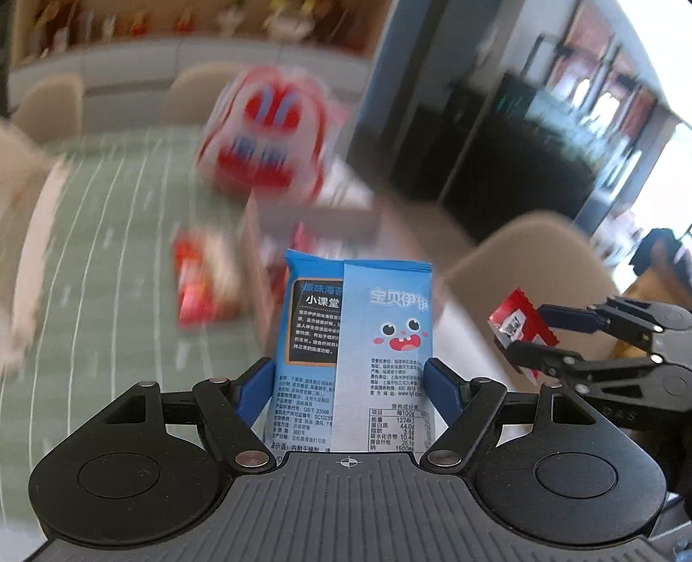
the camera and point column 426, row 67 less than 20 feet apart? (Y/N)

Y

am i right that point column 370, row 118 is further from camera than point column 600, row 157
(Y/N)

Y

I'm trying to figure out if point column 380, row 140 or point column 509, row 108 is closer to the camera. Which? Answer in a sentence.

Depth-wise, of point column 380, row 140 and point column 509, row 108, the nearer is point column 509, row 108.

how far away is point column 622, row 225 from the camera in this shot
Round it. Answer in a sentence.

Measured from the camera, point column 622, row 225 is 6 feet away.

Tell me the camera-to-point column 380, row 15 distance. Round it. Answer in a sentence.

In this image, the depth of point column 380, row 15 is roughly 4 feet.

